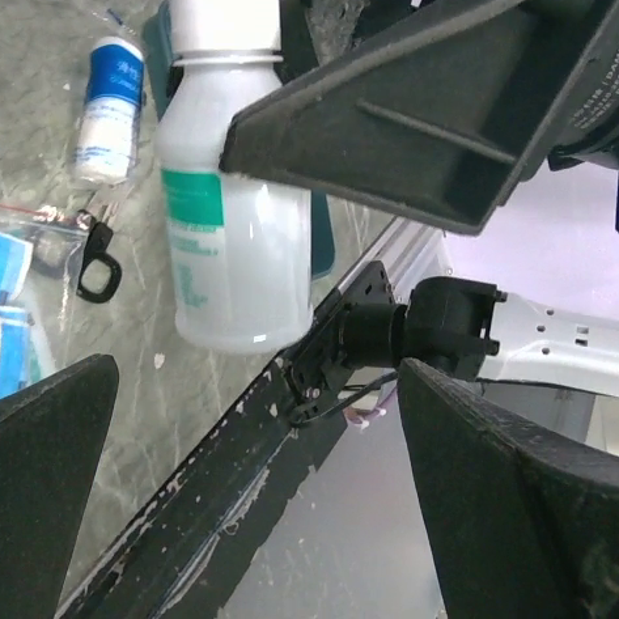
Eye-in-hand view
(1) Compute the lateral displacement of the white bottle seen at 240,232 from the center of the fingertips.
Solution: Left: 11 mm.
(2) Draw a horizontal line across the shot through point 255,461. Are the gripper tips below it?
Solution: No.
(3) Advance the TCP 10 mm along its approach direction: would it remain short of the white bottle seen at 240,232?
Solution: Yes.
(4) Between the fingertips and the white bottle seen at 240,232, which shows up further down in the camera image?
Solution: The fingertips.
